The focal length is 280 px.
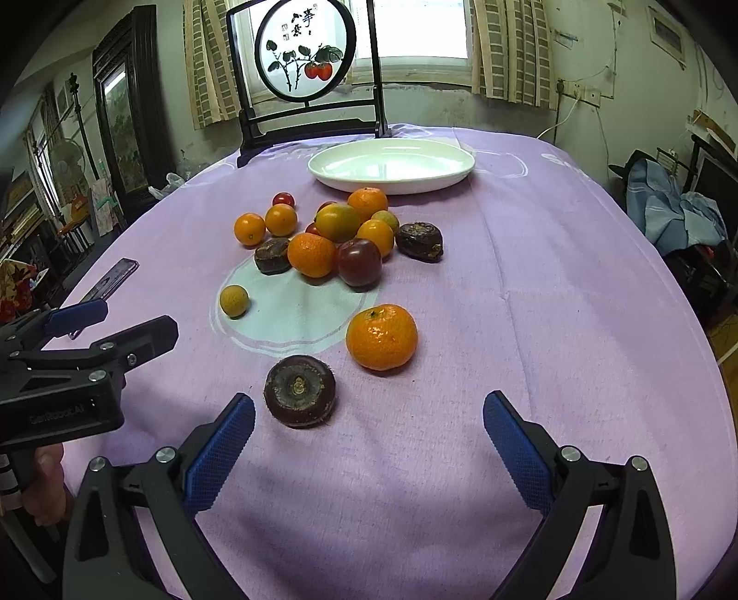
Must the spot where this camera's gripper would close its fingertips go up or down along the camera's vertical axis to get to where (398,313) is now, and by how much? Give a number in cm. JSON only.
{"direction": "up", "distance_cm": 3.7}

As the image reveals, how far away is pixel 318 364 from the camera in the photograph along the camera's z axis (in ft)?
0.537

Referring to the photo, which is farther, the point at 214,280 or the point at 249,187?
the point at 249,187

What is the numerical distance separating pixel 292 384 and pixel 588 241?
34.3cm

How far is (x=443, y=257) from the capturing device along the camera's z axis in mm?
253

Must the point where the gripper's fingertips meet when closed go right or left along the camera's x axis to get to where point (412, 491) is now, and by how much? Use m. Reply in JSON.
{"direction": "right", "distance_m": 0.020}

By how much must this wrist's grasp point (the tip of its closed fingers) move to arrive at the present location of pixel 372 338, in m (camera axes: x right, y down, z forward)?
(0.000, -0.023, 0.034)

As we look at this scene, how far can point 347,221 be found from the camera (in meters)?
0.241

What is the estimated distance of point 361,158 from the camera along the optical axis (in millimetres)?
459

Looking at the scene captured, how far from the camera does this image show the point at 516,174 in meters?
0.382

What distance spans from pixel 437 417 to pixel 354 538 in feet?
0.272

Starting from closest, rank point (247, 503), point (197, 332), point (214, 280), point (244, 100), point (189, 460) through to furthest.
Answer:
point (189, 460) < point (247, 503) < point (197, 332) < point (214, 280) < point (244, 100)

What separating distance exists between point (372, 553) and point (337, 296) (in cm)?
18.6

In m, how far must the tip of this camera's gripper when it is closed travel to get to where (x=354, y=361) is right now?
0.057

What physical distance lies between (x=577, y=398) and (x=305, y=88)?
0.721m

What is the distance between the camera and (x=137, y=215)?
1.326 m

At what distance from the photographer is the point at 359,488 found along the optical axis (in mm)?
129

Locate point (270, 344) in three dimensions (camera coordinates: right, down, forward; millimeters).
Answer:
(-74, 22, 200)

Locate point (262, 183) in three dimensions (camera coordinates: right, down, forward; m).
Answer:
(-0.192, -0.232, 0.440)

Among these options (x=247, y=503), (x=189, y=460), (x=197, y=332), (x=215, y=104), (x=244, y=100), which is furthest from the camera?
(x=215, y=104)

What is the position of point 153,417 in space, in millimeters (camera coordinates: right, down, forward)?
(-165, 78, 159)

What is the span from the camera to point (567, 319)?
0.612 ft

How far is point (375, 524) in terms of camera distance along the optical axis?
11.4cm

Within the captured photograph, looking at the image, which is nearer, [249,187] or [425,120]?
[249,187]

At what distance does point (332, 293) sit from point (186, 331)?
13.9 cm

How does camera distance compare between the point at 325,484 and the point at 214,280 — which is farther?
the point at 214,280

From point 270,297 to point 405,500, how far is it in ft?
0.619
